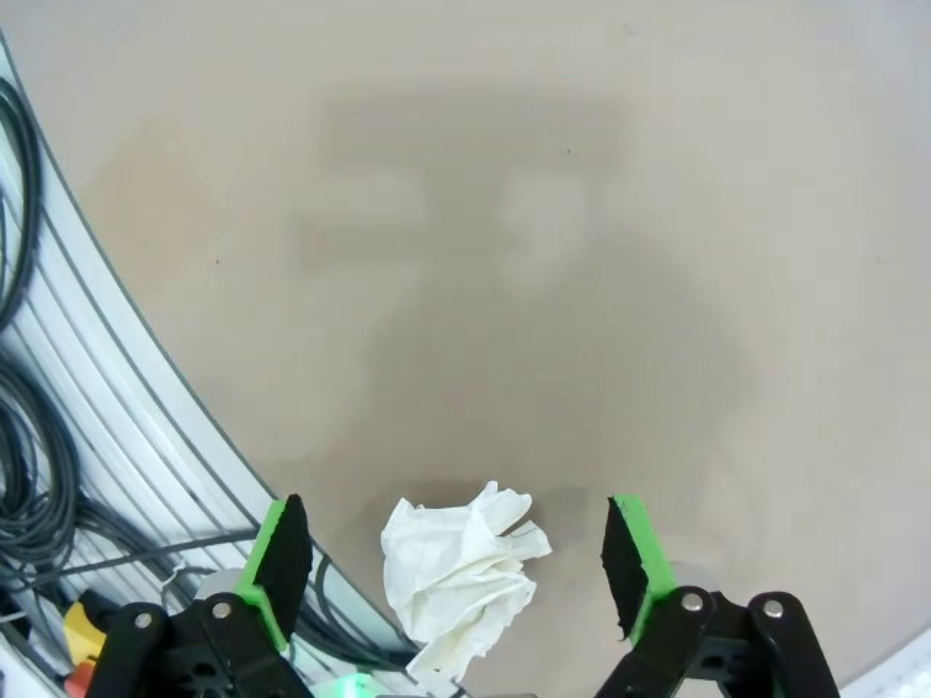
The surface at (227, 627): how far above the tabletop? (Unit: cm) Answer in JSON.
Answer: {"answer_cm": 7.4}
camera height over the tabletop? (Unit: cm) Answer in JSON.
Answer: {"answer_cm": 13.3}
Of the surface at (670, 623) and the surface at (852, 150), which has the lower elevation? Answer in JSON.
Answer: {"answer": "surface at (852, 150)"}
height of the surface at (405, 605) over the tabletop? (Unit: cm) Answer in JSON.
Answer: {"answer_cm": 3.5}
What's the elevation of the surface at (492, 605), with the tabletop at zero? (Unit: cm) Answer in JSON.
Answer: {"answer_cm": 3.6}
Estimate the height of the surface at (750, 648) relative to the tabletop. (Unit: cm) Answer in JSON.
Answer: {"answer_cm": 7.3}
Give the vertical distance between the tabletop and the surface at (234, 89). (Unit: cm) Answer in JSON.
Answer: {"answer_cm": 0.0}
